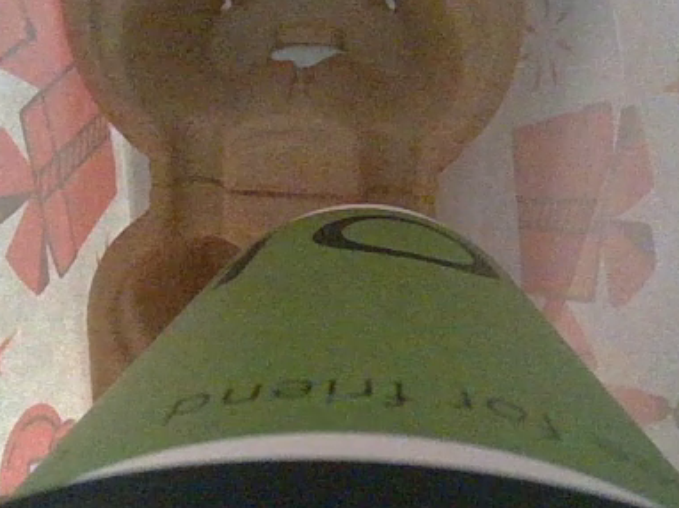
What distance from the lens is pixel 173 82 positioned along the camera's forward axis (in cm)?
17.9

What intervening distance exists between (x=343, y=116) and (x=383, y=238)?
76 millimetres

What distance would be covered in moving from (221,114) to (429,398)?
5.08 inches

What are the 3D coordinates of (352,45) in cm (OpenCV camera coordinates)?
(0.4, -5.8, 19.5)

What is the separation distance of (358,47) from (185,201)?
0.214 ft

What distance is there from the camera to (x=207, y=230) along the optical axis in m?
0.171

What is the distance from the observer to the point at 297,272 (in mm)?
91

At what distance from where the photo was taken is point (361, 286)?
0.084 metres

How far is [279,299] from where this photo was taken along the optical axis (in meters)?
0.083

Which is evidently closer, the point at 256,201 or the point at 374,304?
the point at 374,304

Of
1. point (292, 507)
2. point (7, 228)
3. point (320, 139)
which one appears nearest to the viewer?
point (292, 507)

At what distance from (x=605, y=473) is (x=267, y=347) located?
0.033 metres

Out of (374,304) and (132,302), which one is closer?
(374,304)

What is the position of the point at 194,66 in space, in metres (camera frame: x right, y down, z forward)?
(-0.039, -0.050, 0.186)

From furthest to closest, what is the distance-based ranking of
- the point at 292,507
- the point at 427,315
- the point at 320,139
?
the point at 320,139 → the point at 427,315 → the point at 292,507

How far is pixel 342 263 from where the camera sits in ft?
0.301

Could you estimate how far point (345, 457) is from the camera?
5.3cm

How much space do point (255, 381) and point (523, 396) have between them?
0.025 meters

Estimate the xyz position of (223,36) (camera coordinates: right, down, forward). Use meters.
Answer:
(-0.032, -0.061, 0.195)

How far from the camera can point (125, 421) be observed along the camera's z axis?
63 millimetres

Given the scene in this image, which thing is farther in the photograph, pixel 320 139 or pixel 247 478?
pixel 320 139

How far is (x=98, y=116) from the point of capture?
0.176m
